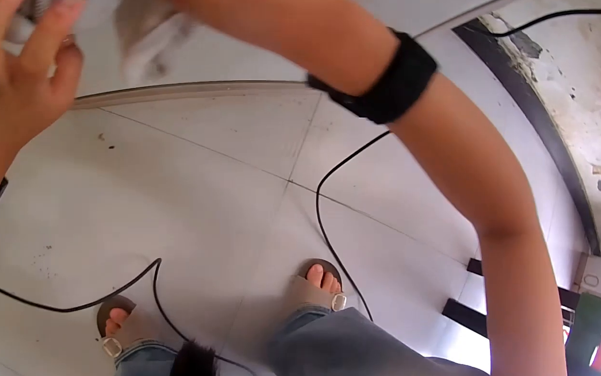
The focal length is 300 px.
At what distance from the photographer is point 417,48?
153 millimetres

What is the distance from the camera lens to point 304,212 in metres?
0.53

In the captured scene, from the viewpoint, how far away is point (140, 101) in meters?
0.42

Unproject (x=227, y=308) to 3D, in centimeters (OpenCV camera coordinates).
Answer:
(-12.5, 21.1, 47.8)

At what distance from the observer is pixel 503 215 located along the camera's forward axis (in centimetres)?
16.7

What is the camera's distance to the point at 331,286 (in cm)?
51.0

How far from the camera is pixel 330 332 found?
336 mm

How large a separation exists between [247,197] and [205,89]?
200 mm

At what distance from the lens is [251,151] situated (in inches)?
19.78

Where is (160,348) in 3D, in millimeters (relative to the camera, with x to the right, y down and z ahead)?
(-212, 246, 369)

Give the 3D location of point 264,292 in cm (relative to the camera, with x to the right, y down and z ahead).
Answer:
(-6.1, 18.3, 49.8)

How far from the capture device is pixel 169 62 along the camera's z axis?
0.19m

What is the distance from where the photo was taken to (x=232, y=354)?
477 millimetres
